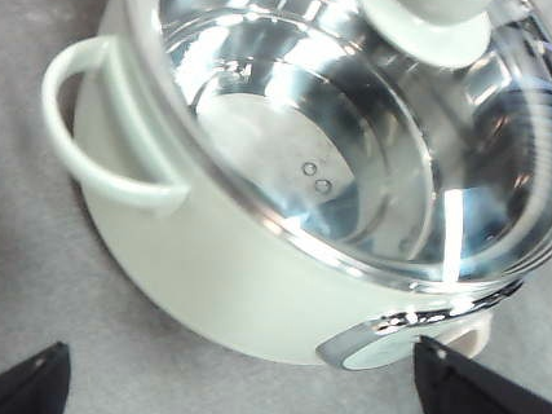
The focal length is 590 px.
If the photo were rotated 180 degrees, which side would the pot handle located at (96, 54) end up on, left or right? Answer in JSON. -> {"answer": "right"}
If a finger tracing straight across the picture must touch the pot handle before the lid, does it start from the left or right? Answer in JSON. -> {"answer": "left"}
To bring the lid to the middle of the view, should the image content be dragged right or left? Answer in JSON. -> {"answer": "left"}
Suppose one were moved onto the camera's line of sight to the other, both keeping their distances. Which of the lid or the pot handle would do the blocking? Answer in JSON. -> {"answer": "the pot handle"}
